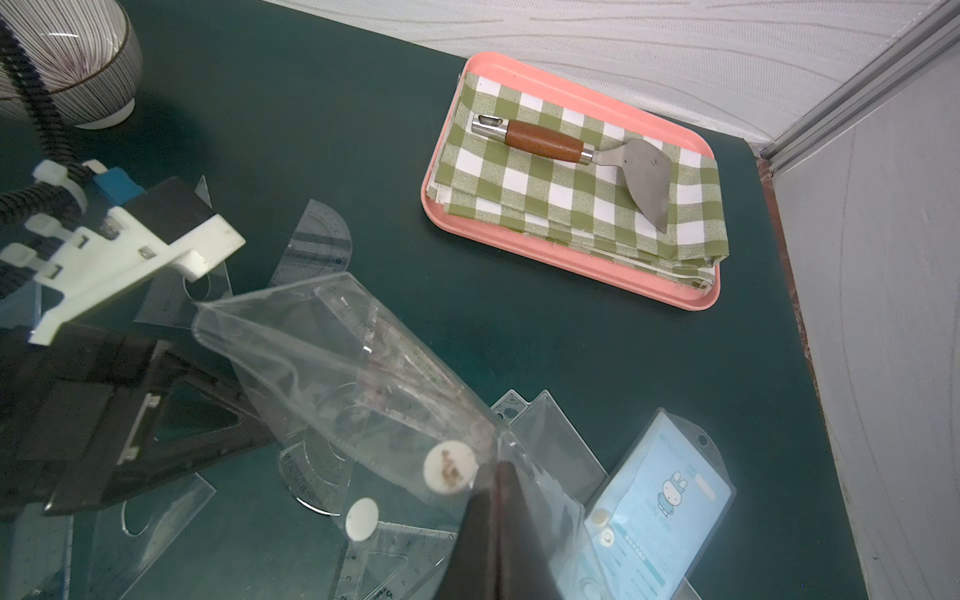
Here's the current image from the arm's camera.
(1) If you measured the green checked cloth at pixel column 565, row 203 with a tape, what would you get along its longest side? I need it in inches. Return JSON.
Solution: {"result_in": 11.8}
